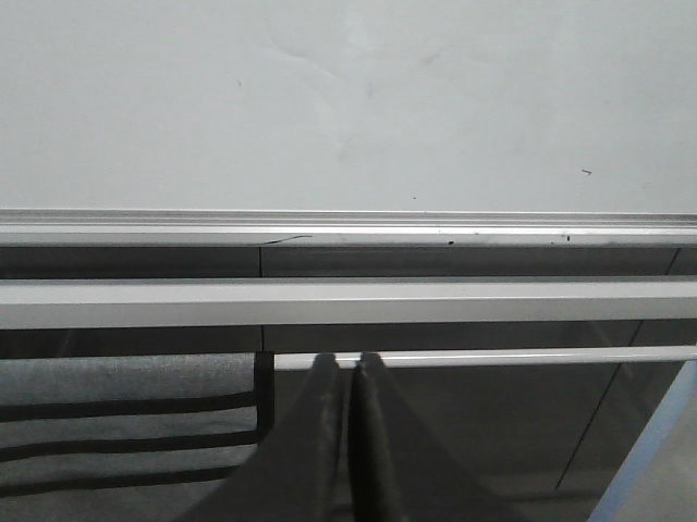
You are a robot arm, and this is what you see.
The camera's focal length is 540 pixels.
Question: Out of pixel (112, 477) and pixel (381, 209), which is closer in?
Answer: Pixel (381, 209)

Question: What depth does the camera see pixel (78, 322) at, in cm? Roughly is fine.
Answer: 29 cm

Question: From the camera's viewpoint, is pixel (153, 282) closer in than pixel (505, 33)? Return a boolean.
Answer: False

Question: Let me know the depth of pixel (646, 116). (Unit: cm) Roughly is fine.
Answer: 25 cm

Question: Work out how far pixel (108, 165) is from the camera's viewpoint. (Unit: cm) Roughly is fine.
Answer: 24 cm

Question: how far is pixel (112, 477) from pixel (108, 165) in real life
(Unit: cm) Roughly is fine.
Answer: 24 cm

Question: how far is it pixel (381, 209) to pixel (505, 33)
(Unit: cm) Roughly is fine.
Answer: 10 cm

